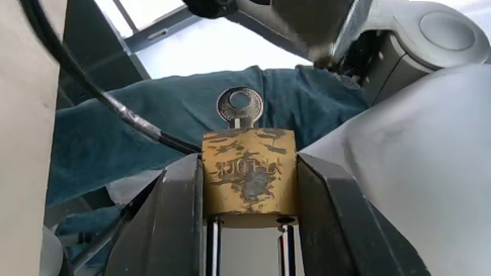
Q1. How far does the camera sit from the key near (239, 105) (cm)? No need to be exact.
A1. 11cm

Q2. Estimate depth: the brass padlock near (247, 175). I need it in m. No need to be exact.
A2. 0.09m

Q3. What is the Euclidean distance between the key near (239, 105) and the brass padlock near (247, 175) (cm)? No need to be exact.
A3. 2cm

